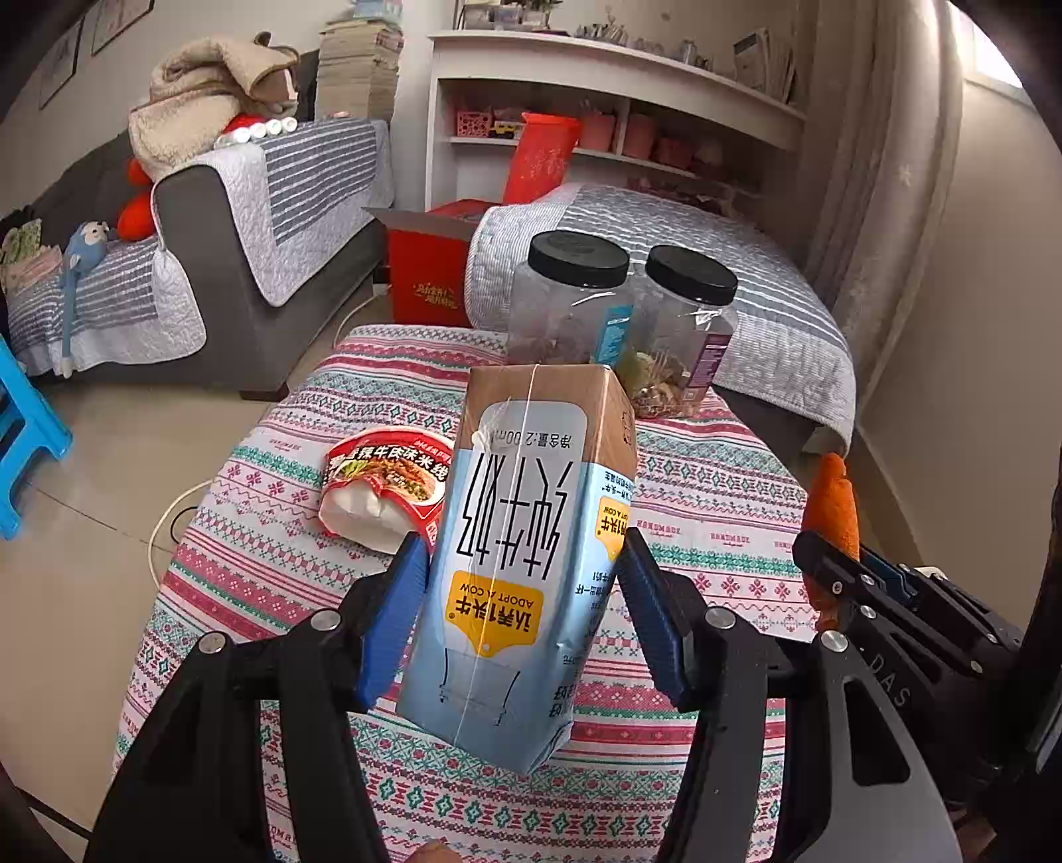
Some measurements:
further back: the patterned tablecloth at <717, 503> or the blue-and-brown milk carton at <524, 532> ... The patterned tablecloth.
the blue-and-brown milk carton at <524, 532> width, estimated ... 0.050 m.
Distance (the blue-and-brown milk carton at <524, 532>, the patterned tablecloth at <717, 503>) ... 0.316 m.
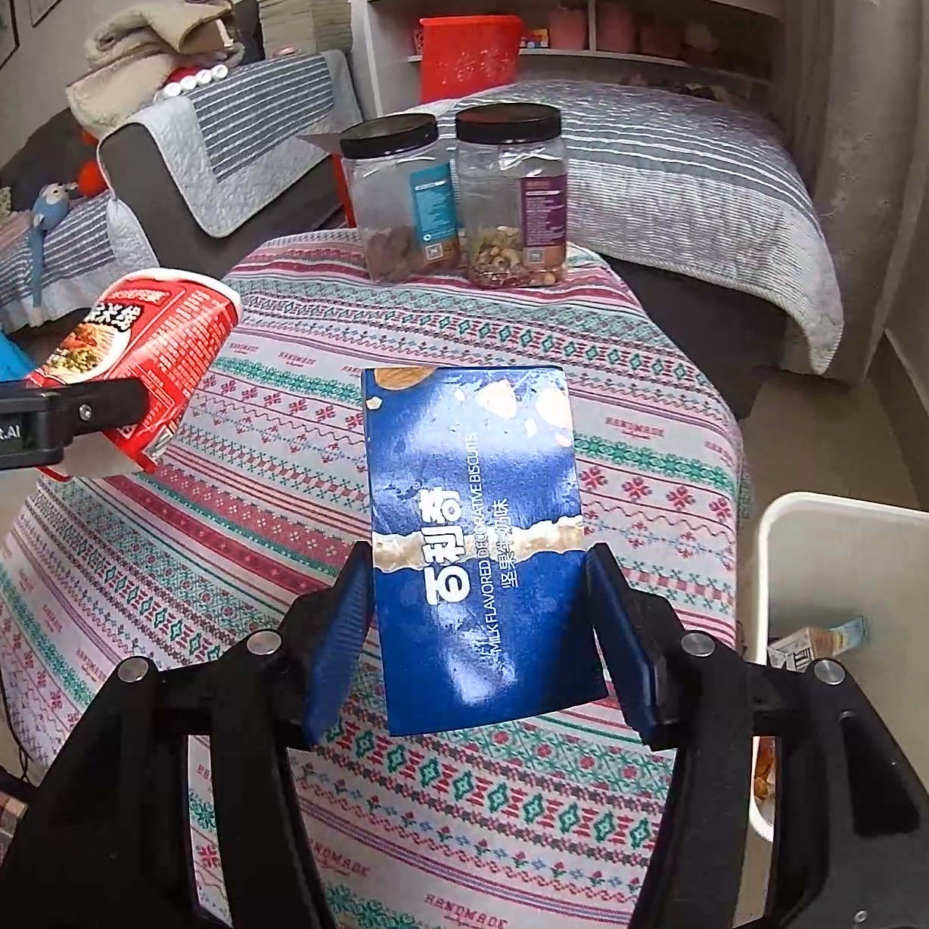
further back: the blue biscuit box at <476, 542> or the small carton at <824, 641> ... The small carton.
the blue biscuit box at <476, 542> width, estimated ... 0.052 m.
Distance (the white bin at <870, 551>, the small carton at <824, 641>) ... 0.085 m.
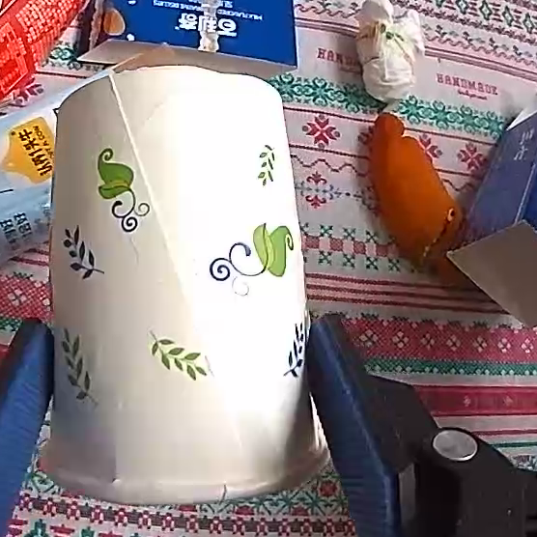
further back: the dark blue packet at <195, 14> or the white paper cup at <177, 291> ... The dark blue packet.
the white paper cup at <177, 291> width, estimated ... 0.048 m.
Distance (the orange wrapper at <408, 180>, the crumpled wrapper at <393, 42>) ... 0.075 m.
